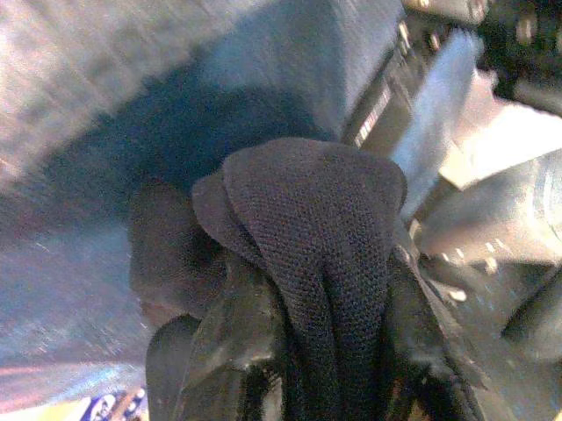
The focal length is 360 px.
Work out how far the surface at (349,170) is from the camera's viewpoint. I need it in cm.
roughly 7 centimetres
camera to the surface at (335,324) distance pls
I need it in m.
roughly 0.06 metres
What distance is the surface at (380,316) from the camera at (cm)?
roughly 6 centimetres
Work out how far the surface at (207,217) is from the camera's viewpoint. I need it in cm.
roughly 8 centimetres
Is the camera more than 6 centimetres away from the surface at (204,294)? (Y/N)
Y
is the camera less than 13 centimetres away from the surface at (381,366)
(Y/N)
Y
